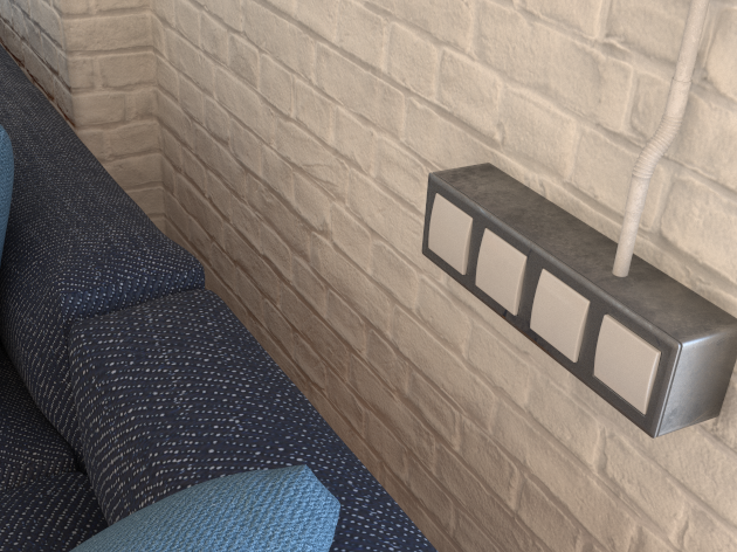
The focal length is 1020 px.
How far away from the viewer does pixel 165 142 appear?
2.23 m

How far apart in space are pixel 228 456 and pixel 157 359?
0.68 feet

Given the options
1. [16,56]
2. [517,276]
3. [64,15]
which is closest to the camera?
[517,276]

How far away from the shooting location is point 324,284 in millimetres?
1655

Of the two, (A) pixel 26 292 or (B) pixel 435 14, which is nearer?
(B) pixel 435 14

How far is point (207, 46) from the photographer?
1.90m

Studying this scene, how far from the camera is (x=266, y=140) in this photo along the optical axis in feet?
5.74

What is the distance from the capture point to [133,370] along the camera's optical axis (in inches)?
47.0

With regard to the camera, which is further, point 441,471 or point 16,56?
point 16,56

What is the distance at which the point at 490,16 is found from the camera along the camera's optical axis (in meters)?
1.15

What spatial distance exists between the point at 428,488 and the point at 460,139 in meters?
0.52

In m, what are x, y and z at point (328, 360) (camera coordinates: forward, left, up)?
(1.70, 0.07, -0.14)

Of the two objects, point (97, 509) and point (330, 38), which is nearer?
point (97, 509)

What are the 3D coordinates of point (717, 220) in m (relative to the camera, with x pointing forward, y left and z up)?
(0.91, -0.30, 0.05)

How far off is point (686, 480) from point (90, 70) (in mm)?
1563

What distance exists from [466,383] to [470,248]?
0.27 m

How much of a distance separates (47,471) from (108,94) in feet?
3.26

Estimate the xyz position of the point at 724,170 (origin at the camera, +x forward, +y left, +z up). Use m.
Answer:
(0.89, -0.30, 0.09)

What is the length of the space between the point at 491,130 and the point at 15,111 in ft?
3.33

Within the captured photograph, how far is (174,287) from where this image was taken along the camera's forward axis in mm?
1390

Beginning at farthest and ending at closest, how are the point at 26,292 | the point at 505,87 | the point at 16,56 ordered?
the point at 16,56, the point at 26,292, the point at 505,87

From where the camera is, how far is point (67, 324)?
1338 millimetres

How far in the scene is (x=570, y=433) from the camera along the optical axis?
1.14 metres
